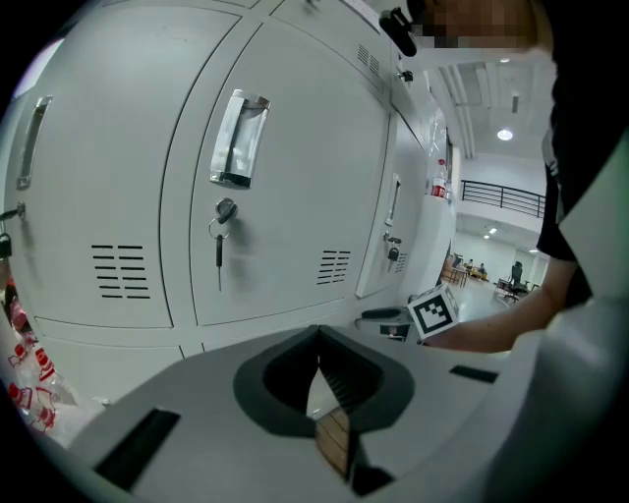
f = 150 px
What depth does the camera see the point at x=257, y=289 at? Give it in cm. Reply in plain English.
The point at x=257, y=289 lies at roughly 18.3 cm from the camera.
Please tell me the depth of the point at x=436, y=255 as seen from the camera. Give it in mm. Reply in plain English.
Relative to the camera, the point at x=436, y=255 sits at a depth of 541 mm.
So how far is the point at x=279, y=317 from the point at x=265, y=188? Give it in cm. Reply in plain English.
As the crow flies, the point at x=279, y=317 to the point at x=265, y=188 is 18.4 cm.
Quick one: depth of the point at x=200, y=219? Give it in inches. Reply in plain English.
From where the picture was taken, the point at x=200, y=219 is about 4.9 in away.
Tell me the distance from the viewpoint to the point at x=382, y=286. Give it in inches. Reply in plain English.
From the lens, the point at x=382, y=286 is about 14.9 in away.
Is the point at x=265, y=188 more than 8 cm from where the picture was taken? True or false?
true
